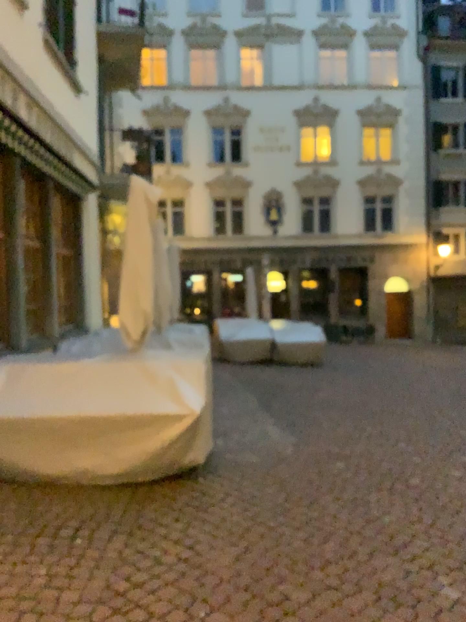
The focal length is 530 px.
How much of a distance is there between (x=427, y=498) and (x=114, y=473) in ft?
7.61

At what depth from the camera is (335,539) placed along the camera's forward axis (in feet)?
10.4

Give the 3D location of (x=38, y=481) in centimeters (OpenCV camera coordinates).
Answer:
(-142, 130, 387)

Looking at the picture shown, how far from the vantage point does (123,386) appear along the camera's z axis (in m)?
4.00

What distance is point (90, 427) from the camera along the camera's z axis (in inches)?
151

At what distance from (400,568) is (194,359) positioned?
2115 millimetres

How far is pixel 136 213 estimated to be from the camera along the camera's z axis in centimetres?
432

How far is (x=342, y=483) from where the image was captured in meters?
4.13

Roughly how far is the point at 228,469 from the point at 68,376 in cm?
149

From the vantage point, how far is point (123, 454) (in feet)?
12.5

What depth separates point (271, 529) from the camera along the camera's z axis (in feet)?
10.7

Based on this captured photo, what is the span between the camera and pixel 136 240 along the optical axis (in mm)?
4336

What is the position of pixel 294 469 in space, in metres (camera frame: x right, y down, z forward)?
(0.52, 1.38, 4.40)

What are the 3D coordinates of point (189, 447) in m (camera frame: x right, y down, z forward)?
(-0.32, 1.08, 3.96)

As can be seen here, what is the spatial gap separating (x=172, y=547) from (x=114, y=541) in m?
0.34

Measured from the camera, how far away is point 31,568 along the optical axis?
2.69 meters
